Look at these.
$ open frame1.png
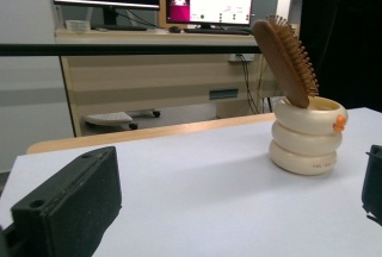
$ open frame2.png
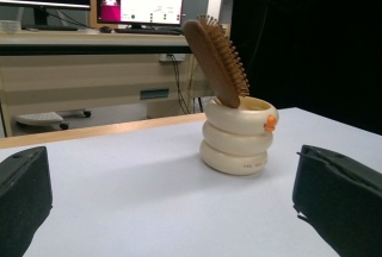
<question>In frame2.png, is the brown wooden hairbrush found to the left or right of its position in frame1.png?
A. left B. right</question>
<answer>A</answer>
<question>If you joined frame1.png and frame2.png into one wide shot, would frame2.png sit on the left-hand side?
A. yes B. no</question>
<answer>B</answer>
